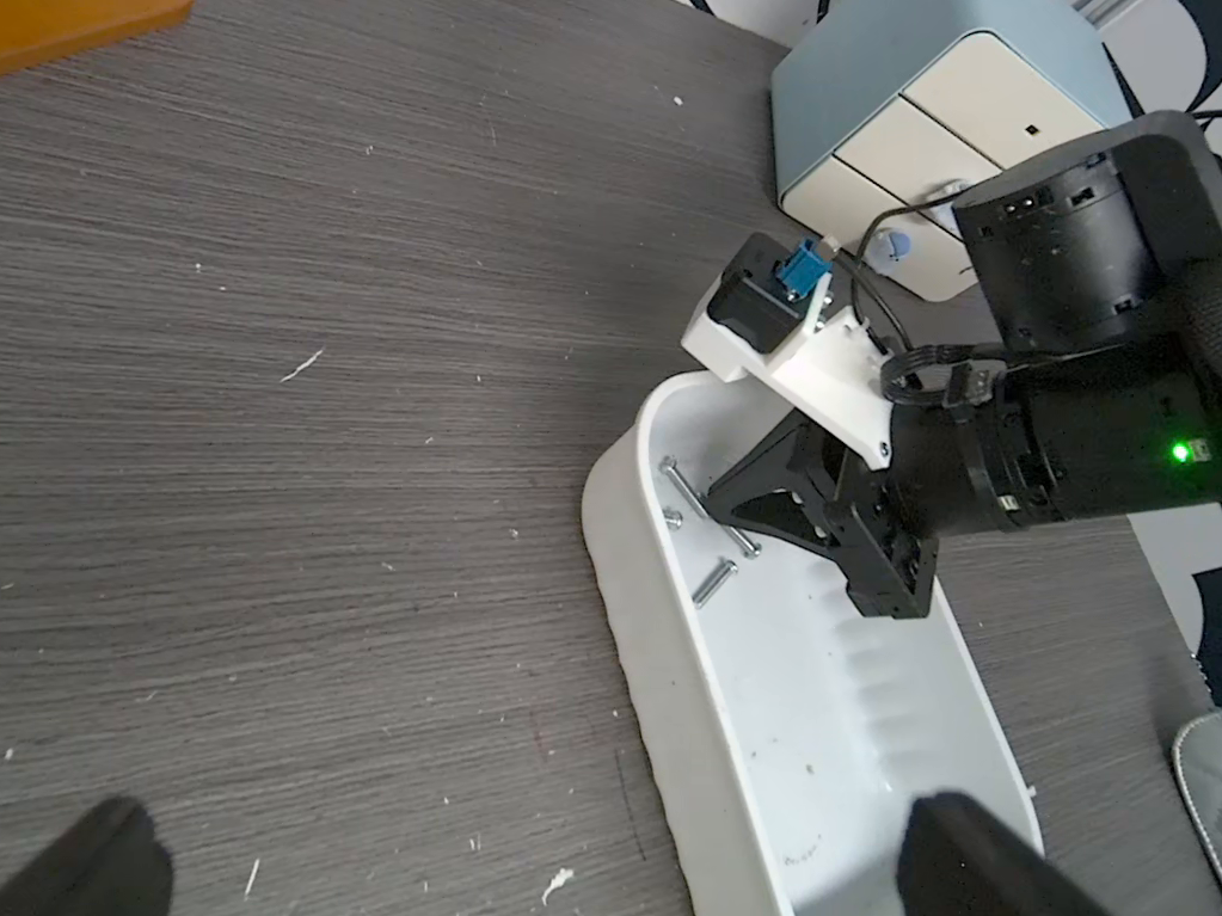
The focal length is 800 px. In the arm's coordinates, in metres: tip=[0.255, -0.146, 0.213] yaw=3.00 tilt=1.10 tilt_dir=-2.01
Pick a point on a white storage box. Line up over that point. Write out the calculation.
White storage box: pixel (812, 713)
Going straight down, the gripper lands at: (190, 897)
Gap right in the picture ≈ 0.278 m
Gap up in the picture ≈ 0.076 m
Picture right, in the arm's axes = (cos(yaw), sin(yaw)) = (cos(3.00), sin(3.00)) = (-0.990, 0.141)
Picture up, in the arm's axes = (-sin(yaw), cos(yaw)) = (-0.141, -0.990)
Move = gap right × picture right + gap up × picture up = 0.278 × (-0.990, 0.141) + 0.076 × (-0.141, -0.990) = (-0.286, -0.036) m
Goal = tip + move = (0.255, -0.146) + (-0.286, -0.036) = (-0.031, -0.182) m
Distance to move = √((-0.286)² + (-0.036)²) = 0.288 m
Lined up before moving (within 0.02 m)? 0.288 ≥ 0.02, so no
